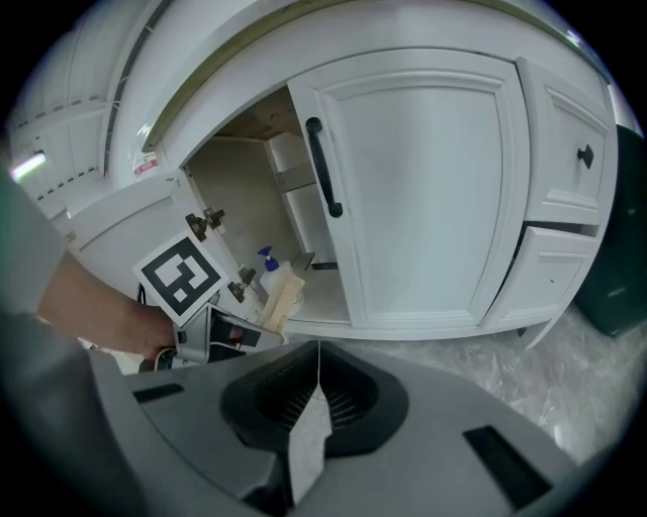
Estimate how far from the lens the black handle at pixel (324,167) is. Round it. 0.16 m
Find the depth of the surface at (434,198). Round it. 0.15 m
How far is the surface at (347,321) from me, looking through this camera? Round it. 0.35 m
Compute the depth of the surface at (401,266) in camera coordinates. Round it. 0.22 m
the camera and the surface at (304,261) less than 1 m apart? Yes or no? yes
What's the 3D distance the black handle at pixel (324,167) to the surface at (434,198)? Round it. 0.14 m
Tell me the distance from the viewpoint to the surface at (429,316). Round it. 0.26 m
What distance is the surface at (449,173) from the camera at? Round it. 0.13 m
